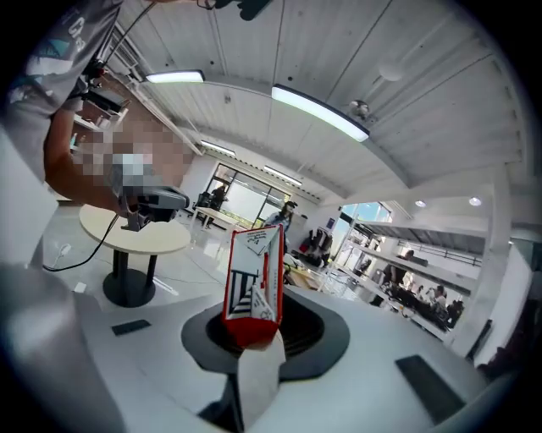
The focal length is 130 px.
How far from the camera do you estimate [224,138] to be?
10.773ft

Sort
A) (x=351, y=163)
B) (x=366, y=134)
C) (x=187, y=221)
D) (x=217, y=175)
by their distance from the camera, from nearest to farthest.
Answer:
(x=366, y=134) < (x=351, y=163) < (x=187, y=221) < (x=217, y=175)

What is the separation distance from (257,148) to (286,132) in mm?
1302

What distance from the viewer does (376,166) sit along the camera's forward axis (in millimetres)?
1882

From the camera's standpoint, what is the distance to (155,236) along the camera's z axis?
844mm

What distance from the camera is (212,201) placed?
16.875ft

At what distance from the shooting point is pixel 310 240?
576.5 centimetres

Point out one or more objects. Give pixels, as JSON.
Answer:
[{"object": "packet", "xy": [251, 284]}]

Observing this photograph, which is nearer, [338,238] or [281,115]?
[281,115]

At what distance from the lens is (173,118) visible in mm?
2911

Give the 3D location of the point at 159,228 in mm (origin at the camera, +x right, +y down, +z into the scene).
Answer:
(-1028, 62, 1007)

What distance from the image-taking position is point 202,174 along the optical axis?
5281 millimetres

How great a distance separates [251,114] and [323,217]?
5.023m

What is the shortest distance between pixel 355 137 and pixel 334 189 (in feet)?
8.458

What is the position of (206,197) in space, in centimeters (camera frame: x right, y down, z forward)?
(-260.5, -106.4, 510.5)

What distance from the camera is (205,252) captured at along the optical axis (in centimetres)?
278.1

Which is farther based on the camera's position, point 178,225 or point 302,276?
point 302,276

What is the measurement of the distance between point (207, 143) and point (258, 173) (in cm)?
250.5
